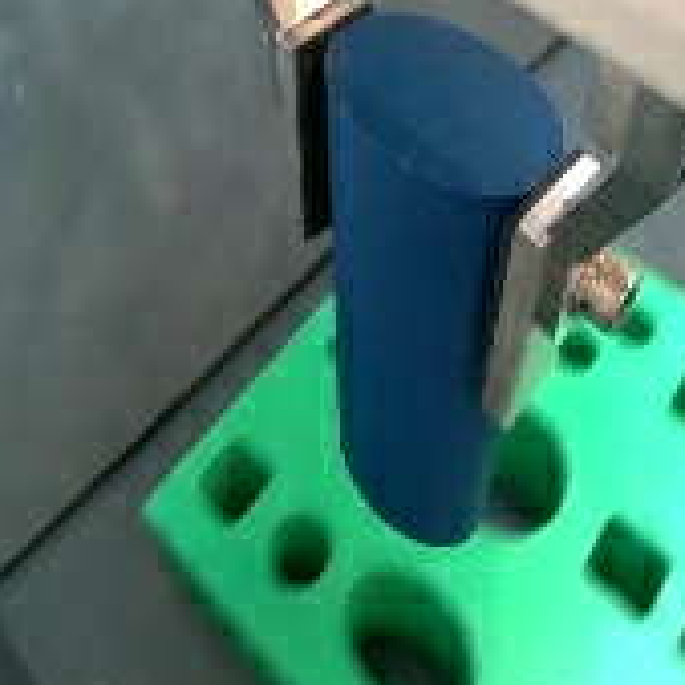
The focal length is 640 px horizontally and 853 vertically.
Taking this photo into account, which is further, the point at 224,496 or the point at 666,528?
the point at 224,496

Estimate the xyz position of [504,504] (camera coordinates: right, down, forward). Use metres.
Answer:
(0.081, 0.060, 0.309)

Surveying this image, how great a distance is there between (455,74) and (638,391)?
193mm

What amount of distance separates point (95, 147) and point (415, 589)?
0.773ft

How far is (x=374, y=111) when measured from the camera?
0.128 meters

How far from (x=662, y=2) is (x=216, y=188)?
32.9 cm

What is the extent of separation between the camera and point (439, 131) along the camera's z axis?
126mm

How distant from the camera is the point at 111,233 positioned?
0.344 m

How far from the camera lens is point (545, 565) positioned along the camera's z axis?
243 millimetres

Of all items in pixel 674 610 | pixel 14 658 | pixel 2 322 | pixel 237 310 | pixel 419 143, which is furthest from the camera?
pixel 237 310

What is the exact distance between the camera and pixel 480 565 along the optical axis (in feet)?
0.805

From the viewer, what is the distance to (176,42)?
0.364 meters

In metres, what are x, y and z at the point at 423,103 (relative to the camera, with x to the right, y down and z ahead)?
(0.017, -0.036, 0.131)

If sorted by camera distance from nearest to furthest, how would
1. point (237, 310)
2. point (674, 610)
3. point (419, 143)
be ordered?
point (419, 143), point (674, 610), point (237, 310)

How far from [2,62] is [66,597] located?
0.643ft

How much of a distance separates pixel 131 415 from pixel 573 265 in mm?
281

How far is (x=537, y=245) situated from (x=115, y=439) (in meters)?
0.280

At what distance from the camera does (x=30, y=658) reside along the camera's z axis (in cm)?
29.3

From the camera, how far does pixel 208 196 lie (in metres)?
0.372

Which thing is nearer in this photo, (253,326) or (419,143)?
(419,143)

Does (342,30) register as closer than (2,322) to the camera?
Yes

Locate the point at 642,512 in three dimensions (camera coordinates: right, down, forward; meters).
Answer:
(0.123, 0.052, 0.251)

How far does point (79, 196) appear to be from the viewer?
336 millimetres
